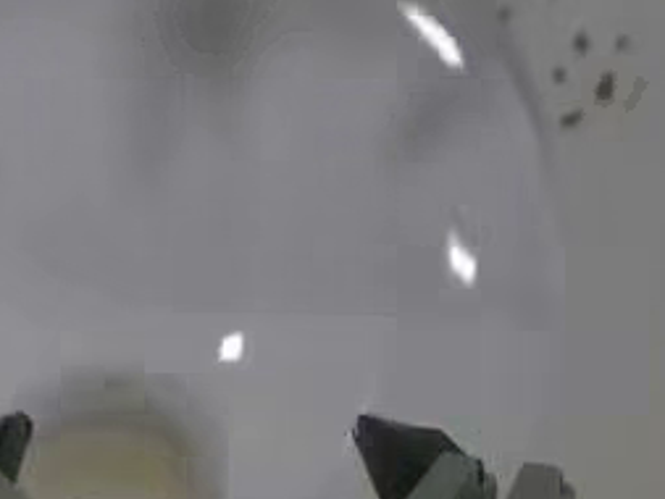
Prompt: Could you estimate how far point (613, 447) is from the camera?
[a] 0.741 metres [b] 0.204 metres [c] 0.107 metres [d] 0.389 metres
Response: d

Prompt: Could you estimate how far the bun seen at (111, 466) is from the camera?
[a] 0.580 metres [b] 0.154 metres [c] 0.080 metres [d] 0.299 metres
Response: d

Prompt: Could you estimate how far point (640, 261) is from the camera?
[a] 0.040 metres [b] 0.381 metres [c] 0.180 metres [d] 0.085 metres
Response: b

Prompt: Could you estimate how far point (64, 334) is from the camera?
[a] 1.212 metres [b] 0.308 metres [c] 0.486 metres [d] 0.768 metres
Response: b

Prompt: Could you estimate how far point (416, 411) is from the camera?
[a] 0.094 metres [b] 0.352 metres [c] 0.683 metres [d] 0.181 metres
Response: b

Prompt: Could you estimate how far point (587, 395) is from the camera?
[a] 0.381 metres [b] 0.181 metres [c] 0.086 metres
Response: a

